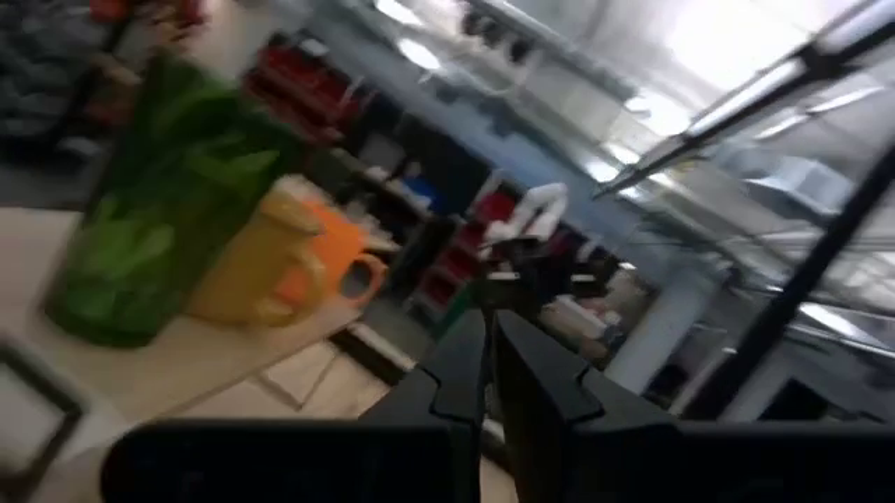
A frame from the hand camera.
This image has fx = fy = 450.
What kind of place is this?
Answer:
An indoor workshop or lab
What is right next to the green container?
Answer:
A yellow mug
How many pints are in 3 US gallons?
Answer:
There are 24 US pints in 3 US gallons.
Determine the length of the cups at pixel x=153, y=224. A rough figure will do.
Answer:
16 cm
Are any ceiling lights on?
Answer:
Yes, several are lit
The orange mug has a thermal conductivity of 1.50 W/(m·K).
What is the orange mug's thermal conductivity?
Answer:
The orange mug's thermal conductivity is 1.50 W/(m·K).
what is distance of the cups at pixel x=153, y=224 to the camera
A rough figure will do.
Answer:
24 cm
